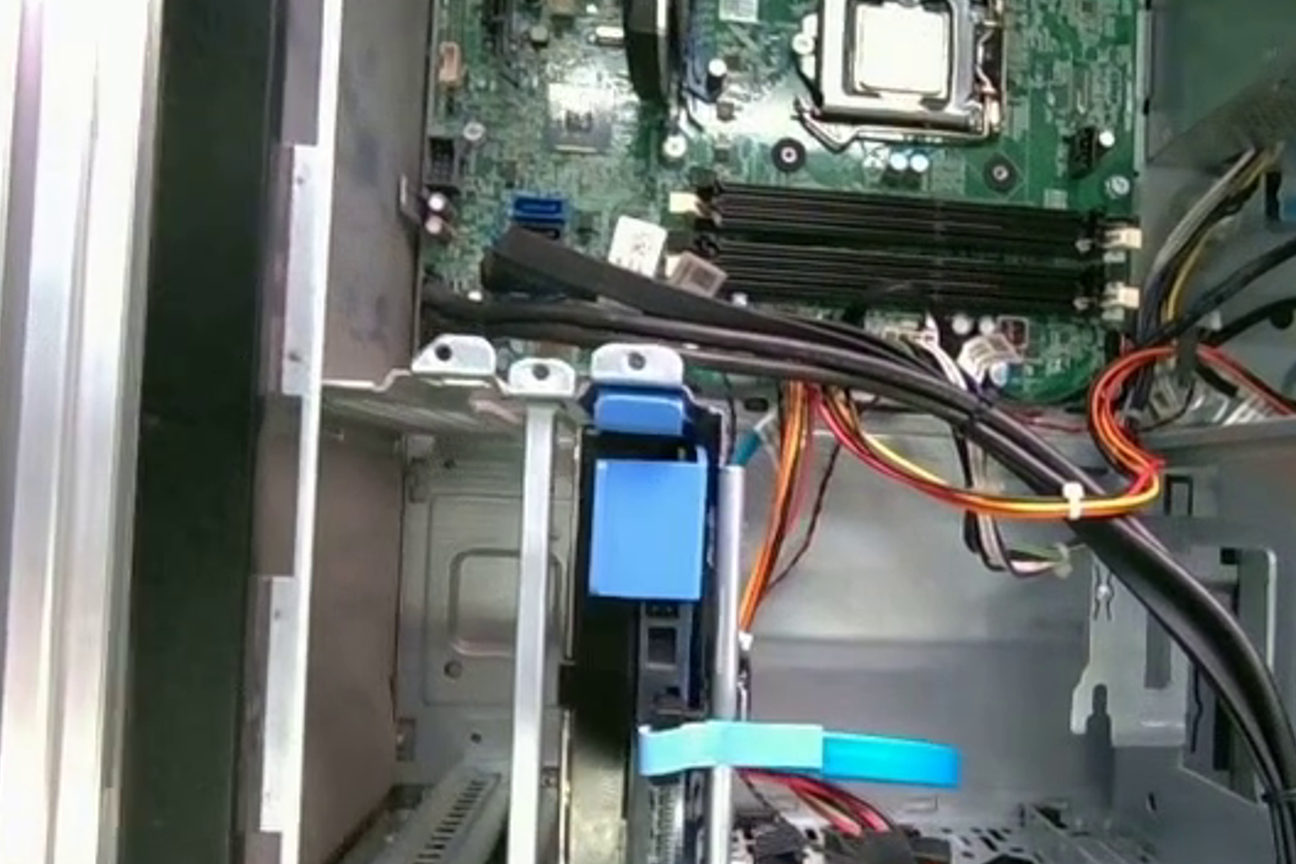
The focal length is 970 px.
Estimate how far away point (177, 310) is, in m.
0.162
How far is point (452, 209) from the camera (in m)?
0.317
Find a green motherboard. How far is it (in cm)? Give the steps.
Location: (538, 119)
Opposite edges: (430, 87), (1135, 87)
Size in pixels = 1135 - 430 = 705 px
True size: about 24.5 cm
Depth = focal length * true size / size in pixels = 970 * 24.5 / 705 = 33.7 cm
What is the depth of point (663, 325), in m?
0.255
